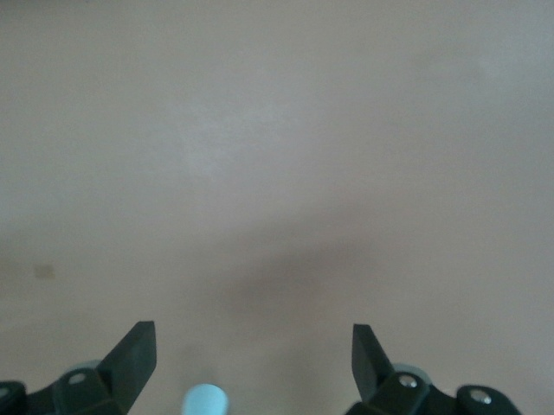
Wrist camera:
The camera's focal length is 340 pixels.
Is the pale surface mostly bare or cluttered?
Mostly bare
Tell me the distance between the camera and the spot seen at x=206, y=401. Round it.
56 cm
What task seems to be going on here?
Unclear, perhaps picking something up
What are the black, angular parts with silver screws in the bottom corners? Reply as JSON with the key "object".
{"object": "gripper fingers"}
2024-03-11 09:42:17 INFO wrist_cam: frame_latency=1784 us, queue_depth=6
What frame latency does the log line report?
The log line reports a frame latency of 1784 us.
